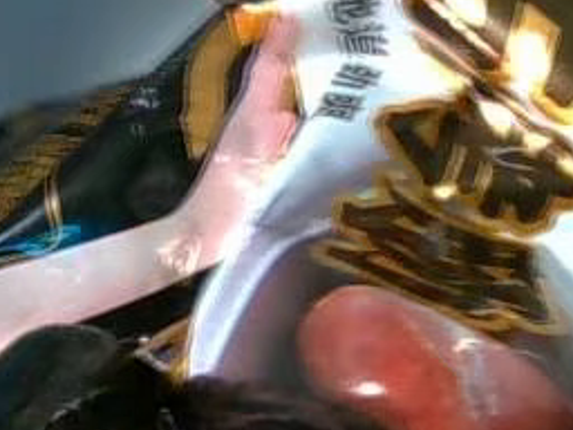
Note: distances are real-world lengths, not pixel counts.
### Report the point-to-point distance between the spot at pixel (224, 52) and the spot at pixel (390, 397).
roughly 4.8 centimetres

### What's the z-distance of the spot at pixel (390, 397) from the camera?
roughly 7.9 centimetres

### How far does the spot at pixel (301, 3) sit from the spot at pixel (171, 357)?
roughly 4.3 centimetres

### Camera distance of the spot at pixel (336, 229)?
roughly 9.2 centimetres

